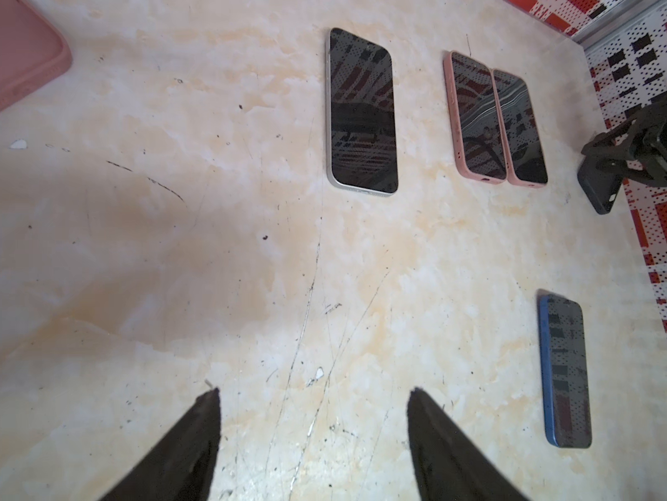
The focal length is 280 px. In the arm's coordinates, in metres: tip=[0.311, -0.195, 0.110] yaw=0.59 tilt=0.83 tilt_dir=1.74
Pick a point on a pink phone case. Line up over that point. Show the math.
Pink phone case: at (463, 169)
Spot straight below the gripper: (247, 374)
Offset right in the picture ≈ 0.219 m
Offset up in the picture ≈ 0.183 m
Picture right, in the arm's axes = (cos(yaw), sin(yaw)) = (cos(0.59), sin(0.59)) = (0.831, 0.556)
Picture up, in the arm's axes = (-sin(yaw), cos(yaw)) = (-0.556, 0.831)
Move = offset right × picture right + offset up × picture up = 0.219 × (0.831, 0.556) + 0.183 × (-0.556, 0.831) = (0.080, 0.274) m
New position = tip + move = (0.311, -0.195) + (0.080, 0.274) = (0.391, 0.079) m
Distance to move = √(0.080² + 0.274²) = 0.285 m
Lined up to begin with (within 0.02 m)? 0.285 ≥ 0.02, so no
